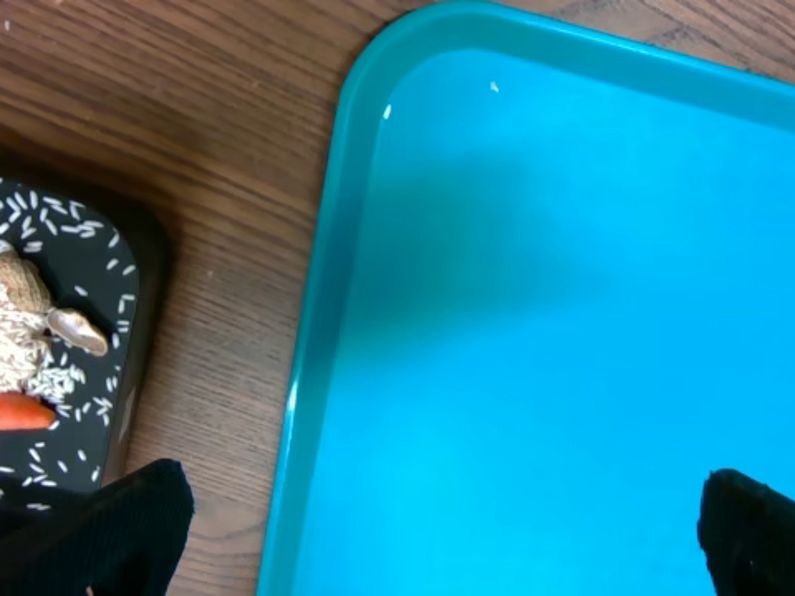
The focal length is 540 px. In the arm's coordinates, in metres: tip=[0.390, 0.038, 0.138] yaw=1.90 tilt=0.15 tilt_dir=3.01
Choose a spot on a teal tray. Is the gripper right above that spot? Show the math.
Teal tray: at (641, 295)
Spot straight below the gripper: (423, 273)
Error right in the picture ≈ 0.097 m
Error up in the picture ≈ -0.011 m
Picture right, in the arm's axes = (cos(yaw), sin(yaw)) = (cos(1.90), sin(1.90)) = (-0.323, 0.946)
Picture up, in the arm's axes = (-sin(yaw), cos(yaw)) = (-0.946, -0.323)
Move = error right * picture right + error up * picture up = 0.097 * (-0.323, 0.946) + (-0.011) * (-0.946, -0.323) = (-0.021, 0.095) m
Goal = tip + move = (0.390, 0.038) + (-0.021, 0.095) = (0.369, 0.133) m
Length of the move = sqrt((-0.021)^2 + 0.095^2) = 0.097 m
Lined up (within 0.02 m)? 0.097 >= 0.02, so no
